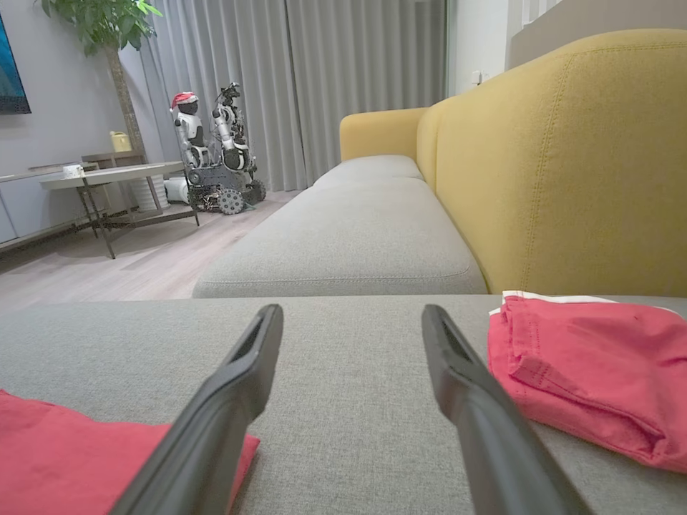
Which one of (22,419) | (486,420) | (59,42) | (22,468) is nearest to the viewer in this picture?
(486,420)

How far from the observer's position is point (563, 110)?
0.469 m

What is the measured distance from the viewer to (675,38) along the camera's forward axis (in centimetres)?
44.2

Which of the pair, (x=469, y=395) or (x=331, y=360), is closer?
(x=469, y=395)

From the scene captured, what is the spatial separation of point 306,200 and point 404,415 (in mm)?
1005

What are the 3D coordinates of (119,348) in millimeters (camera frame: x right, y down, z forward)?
(-238, 97, 369)

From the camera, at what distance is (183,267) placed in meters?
1.772

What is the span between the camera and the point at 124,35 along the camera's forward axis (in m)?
2.848

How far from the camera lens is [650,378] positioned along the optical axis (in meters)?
0.220

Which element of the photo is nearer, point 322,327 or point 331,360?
point 331,360

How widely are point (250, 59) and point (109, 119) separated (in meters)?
1.374

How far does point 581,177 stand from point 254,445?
1.673 ft

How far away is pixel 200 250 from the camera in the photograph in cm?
201.9

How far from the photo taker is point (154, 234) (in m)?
2.464

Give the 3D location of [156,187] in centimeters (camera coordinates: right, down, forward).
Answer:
(-166.1, -61.7, 320.0)

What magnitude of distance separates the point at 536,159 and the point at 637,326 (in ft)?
1.006

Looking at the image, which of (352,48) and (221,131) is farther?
(352,48)

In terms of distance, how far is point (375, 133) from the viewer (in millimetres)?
2737

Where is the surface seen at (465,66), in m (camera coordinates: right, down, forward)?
(0.832, -1.296, 2.482)

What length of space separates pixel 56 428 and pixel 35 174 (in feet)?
8.640

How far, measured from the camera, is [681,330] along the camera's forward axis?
0.833ft

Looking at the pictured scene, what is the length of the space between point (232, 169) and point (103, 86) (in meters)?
1.331

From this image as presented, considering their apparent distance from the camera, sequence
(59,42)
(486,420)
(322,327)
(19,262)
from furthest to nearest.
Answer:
(59,42) > (19,262) > (322,327) > (486,420)
